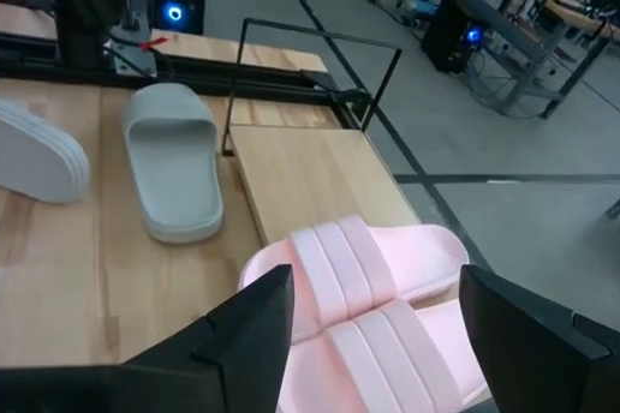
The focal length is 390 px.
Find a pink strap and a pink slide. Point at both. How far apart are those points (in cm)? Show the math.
Pink strap: at (395, 365), depth ≈ 28.1 cm
Pink slide: at (364, 264), depth ≈ 33.3 cm
Difference across the image ≈ 6.9 cm
Depth difference = 33.3 - 28.1 = 5.2 cm
Total distance = √(difference across the image² + depth difference²) = √(6.9² + 5.2²) = 8.6 cm
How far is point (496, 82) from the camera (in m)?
3.388
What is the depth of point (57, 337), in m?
0.307
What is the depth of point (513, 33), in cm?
298.8
